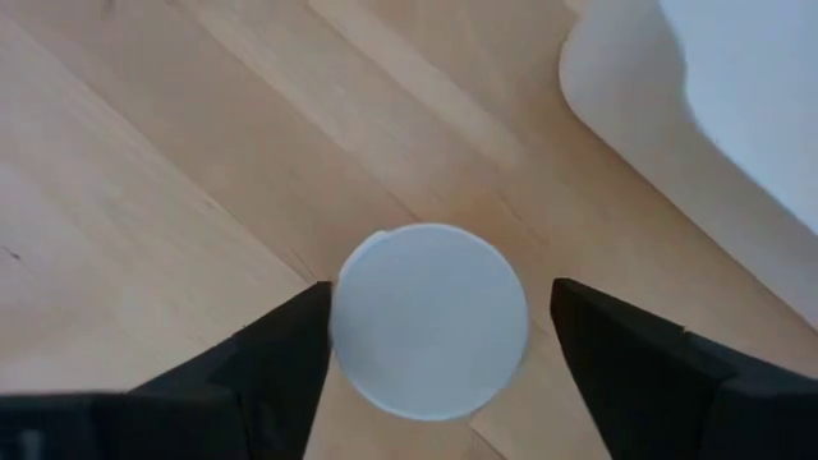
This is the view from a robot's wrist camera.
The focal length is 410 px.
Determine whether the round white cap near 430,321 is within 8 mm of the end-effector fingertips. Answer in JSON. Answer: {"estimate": false}
